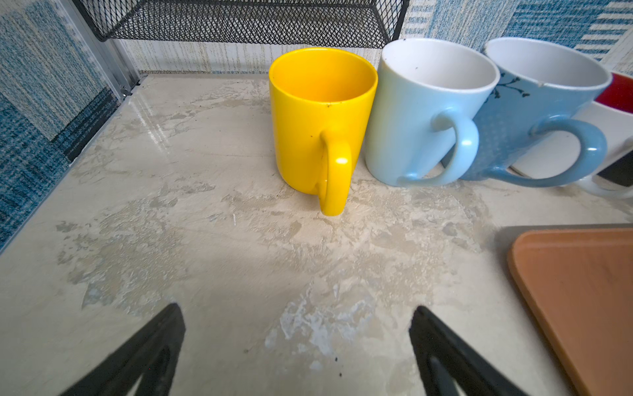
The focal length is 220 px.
Measured side to side, is the yellow mug at (318, 119) larger than 200mm?
No

